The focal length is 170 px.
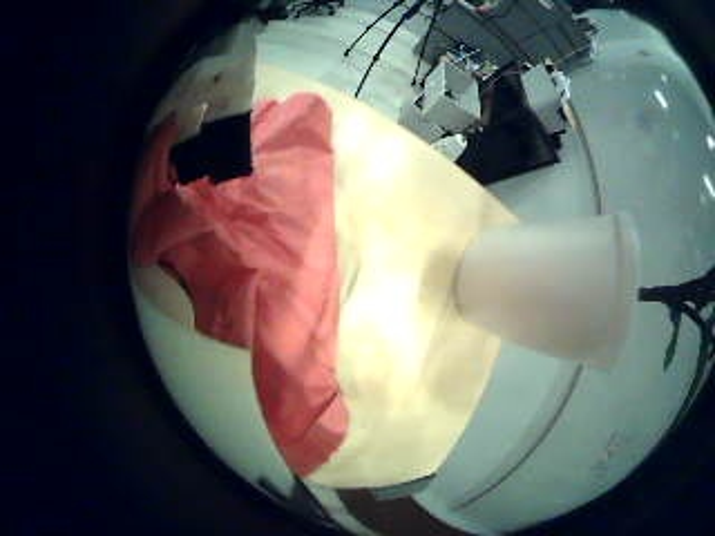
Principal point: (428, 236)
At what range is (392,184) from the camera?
19.2cm

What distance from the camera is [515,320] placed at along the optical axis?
0.16 meters

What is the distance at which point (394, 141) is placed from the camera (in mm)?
195

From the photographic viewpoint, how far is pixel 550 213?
0.74 m

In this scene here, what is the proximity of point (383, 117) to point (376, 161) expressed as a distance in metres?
0.07

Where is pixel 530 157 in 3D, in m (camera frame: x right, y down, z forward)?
(0.577, -0.447, 0.808)

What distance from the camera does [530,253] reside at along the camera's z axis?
0.16 m

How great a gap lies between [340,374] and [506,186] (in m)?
1.20

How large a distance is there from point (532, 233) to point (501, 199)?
3.193 ft

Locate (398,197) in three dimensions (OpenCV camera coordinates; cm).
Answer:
(-3.6, -4.6, 19.6)

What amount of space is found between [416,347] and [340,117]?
11.98 inches

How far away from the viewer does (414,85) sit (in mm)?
1089

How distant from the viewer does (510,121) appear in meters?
0.66

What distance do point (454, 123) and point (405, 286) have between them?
1.02 m

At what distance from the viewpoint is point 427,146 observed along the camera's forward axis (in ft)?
0.73

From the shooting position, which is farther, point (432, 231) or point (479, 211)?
point (479, 211)

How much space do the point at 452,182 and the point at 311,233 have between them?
0.20m

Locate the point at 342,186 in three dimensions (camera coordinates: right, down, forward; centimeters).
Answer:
(-9.1, -5.2, 16.1)

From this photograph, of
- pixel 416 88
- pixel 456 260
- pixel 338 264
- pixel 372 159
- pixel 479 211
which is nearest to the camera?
pixel 338 264

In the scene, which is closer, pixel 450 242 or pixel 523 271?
pixel 523 271

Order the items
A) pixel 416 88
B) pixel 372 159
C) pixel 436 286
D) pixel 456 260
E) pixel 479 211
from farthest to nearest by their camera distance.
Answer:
pixel 416 88 → pixel 479 211 → pixel 456 260 → pixel 436 286 → pixel 372 159

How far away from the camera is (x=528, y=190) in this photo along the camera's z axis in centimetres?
89.2

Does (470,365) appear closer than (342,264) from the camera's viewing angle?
No
